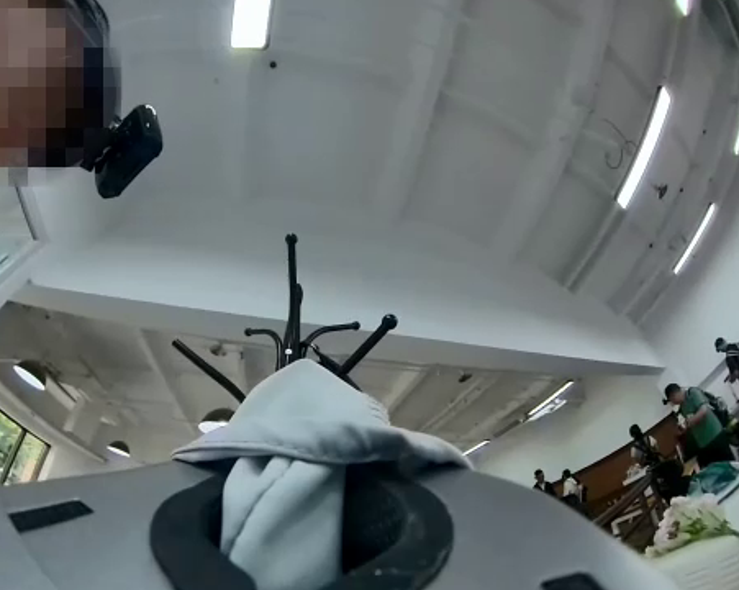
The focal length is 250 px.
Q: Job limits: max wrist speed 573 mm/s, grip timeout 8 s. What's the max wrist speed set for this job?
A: The max wrist speed is set to 573 mm/s.
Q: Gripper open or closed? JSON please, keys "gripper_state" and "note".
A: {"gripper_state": "unclear", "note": "the fabric covers the fingertips, so the gap between them can't be seen"}
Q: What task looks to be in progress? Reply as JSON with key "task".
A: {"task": "handling a light grey piece of fabric near a black coat rack, possibly to hang it up or take it down"}
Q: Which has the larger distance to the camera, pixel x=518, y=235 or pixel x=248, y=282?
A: pixel x=518, y=235
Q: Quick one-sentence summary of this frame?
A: An upward-looking wide-angle view of a white-ceilinged indoor space, with light grey fabric at the gripper, a black coat rack behind it, and several people off to the right.
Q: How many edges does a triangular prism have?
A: Nine edges
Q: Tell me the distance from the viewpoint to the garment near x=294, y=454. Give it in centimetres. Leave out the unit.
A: 7
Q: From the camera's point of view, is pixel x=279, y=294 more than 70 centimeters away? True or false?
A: true
